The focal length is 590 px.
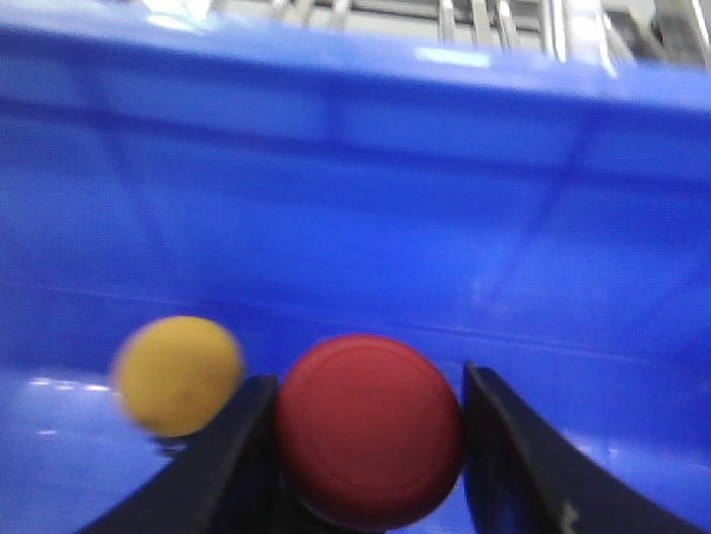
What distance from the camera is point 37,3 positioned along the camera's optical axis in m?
0.157

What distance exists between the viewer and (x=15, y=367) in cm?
26.7

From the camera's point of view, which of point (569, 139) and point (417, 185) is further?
point (417, 185)

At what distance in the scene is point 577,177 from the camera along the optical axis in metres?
0.177

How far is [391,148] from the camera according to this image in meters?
0.174

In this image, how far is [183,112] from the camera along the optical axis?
0.171 meters

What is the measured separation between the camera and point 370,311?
0.266m

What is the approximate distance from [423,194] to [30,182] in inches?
5.41

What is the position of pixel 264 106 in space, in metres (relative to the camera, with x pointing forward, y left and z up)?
(0.165, 0.025, 0.045)

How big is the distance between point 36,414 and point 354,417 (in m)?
0.209

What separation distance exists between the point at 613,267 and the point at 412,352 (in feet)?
0.439

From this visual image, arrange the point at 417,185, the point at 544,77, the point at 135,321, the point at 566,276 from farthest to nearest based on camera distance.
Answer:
1. the point at 135,321
2. the point at 566,276
3. the point at 417,185
4. the point at 544,77

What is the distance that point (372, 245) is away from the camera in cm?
21.9

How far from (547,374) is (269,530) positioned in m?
0.203

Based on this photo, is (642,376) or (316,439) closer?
(316,439)

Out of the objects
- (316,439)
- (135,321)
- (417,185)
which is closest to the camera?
(316,439)

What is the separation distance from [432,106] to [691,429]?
206 mm

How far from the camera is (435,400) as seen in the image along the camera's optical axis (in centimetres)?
10.7

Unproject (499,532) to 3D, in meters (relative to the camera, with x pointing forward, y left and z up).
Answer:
(0.093, -0.022, -0.041)

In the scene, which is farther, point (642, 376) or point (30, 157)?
point (642, 376)

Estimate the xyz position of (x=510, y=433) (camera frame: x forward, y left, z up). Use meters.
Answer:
(0.087, -0.023, -0.024)

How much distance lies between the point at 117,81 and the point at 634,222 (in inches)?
6.41

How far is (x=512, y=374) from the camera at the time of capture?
0.276m
